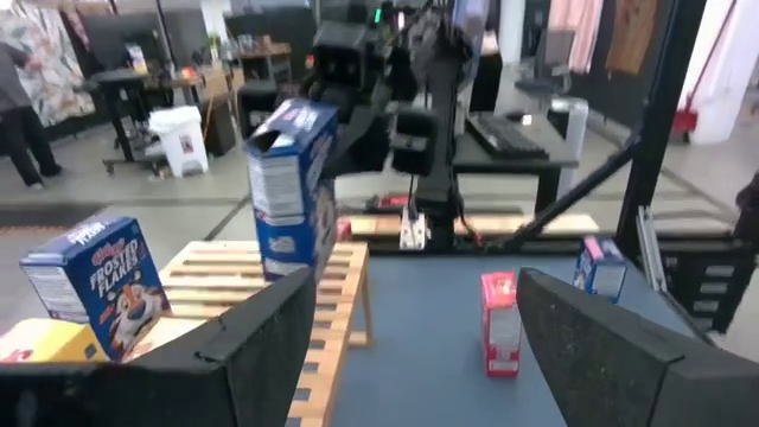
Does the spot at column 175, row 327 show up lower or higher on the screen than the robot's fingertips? lower
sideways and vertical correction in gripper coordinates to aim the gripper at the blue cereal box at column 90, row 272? left: 9.2 inches, down: 3.3 inches
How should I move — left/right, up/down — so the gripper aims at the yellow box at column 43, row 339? left: 7.2 inches, down: 2.7 inches
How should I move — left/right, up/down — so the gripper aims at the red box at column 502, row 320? right: 5.2 inches, down: 8.6 inches
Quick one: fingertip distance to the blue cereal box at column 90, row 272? 11.6 inches
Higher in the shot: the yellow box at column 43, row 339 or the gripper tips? the gripper tips
